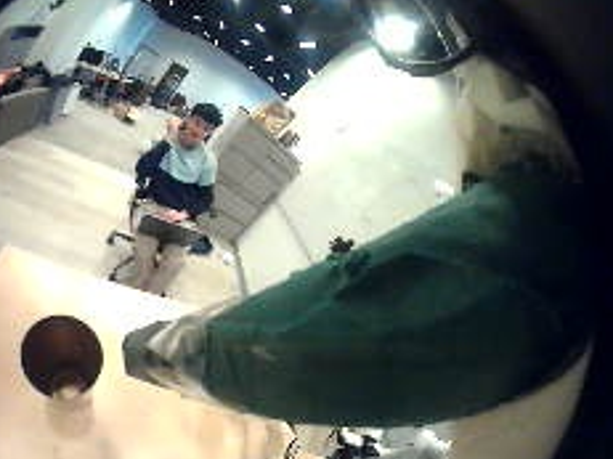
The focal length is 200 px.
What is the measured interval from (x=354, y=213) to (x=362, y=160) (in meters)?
0.570

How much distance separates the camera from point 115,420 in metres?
0.141

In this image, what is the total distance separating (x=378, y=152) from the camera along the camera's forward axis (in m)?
1.853

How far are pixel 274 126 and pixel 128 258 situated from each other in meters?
1.854

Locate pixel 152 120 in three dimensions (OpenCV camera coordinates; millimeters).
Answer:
(-3651, -3226, 4030)

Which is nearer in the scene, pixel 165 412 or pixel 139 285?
pixel 165 412

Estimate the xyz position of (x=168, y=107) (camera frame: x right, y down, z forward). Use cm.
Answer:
(-351.7, -387.5, 454.6)

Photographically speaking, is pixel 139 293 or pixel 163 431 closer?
pixel 163 431

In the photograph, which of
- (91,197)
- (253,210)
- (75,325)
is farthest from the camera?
(253,210)

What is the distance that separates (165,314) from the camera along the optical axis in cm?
45.7

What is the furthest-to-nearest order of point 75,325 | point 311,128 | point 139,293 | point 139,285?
point 311,128, point 139,285, point 139,293, point 75,325

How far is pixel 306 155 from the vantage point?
96.98 inches

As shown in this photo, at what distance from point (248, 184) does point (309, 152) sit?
83.8 cm

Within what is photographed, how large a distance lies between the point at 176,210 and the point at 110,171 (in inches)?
58.99

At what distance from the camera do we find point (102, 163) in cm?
149.8

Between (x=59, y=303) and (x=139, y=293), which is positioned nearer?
(x=59, y=303)

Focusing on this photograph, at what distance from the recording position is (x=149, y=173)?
3.020ft

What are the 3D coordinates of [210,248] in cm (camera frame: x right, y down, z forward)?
(-102.4, 17.3, 199.5)

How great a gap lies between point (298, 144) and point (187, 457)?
2.965 meters

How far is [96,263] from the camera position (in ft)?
2.704

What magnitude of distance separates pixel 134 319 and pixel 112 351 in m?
0.116

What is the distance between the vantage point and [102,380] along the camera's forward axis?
17.9cm

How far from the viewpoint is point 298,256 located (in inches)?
71.88
